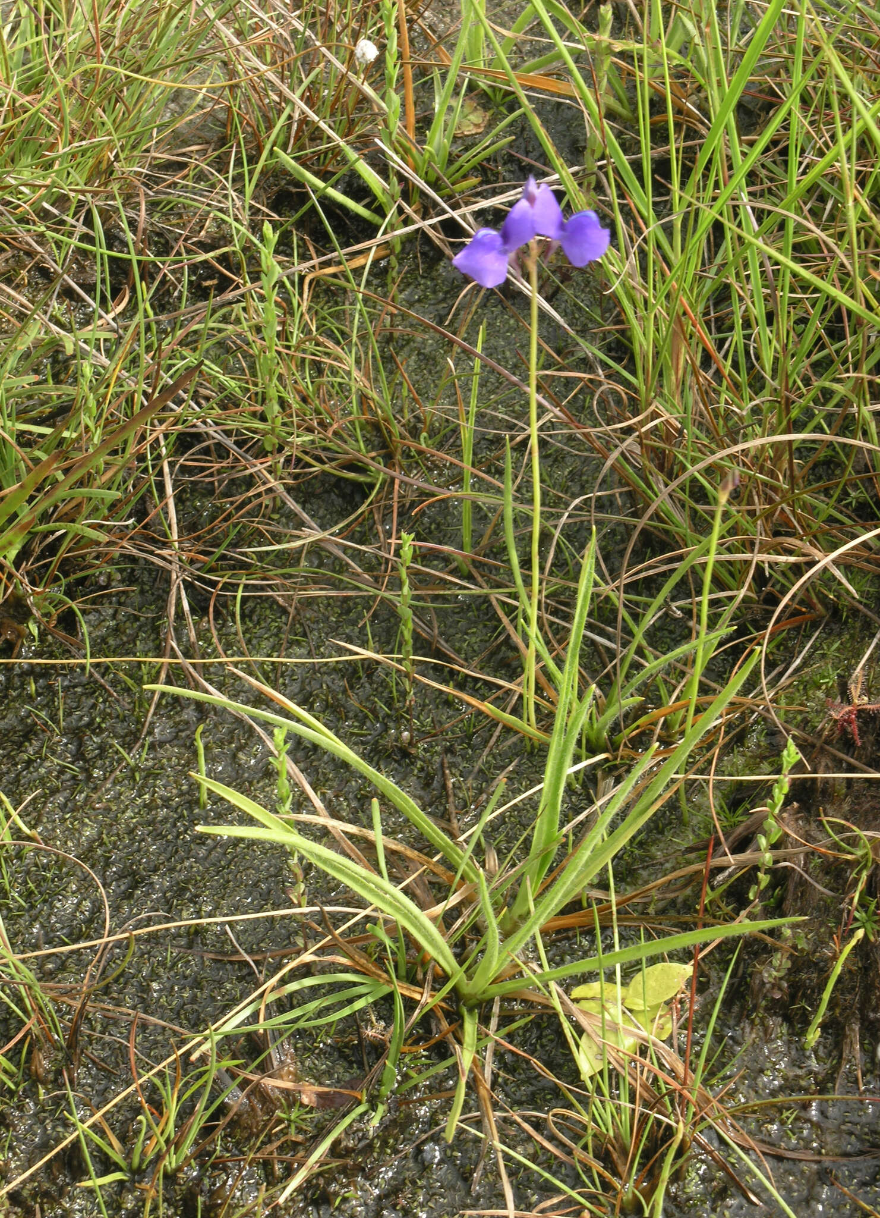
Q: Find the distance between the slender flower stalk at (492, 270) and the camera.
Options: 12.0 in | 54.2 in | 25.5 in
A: 12.0 in
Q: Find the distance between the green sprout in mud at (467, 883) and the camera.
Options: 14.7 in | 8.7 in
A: 14.7 in
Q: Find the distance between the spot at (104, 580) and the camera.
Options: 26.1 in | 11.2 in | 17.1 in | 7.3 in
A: 17.1 in
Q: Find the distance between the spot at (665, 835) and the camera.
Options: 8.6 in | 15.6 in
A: 15.6 in
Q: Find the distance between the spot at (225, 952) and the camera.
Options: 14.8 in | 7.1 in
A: 14.8 in
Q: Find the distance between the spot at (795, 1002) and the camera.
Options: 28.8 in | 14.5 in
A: 14.5 in
